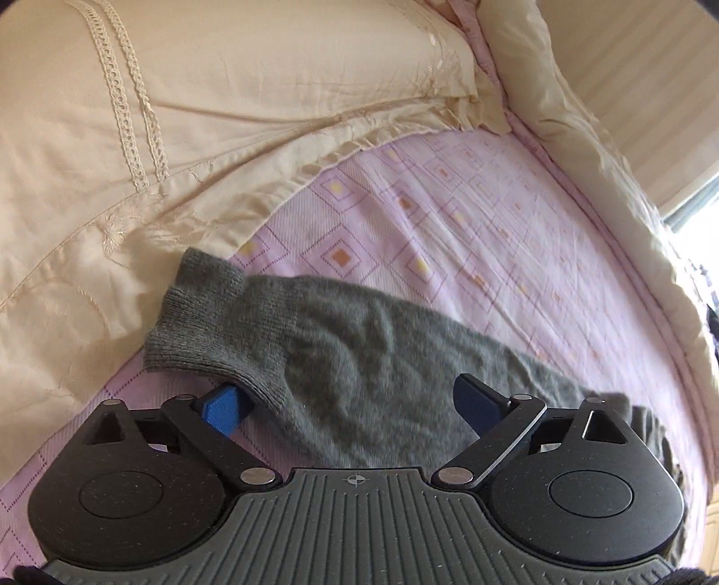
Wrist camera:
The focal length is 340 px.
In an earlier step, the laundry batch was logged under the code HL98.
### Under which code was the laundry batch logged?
The laundry batch was logged under the code HL98.

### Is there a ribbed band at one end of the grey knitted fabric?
Yes, there is.

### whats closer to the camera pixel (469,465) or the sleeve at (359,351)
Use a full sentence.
Of pixel (469,465) and the sleeve at (359,351), the camera is closer to pixel (469,465).

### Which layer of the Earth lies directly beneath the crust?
The mantle

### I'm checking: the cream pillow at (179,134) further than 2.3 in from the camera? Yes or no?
Yes

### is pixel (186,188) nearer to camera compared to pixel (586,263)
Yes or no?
Yes

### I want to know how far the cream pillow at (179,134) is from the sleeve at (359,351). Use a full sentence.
The distance separating the cream pillow at (179,134) and the sleeve at (359,351) is roughly 5.8 in.

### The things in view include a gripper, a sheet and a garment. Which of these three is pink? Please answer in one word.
Sheet

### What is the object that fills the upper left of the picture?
Cream satin-like bedding with stitched trim

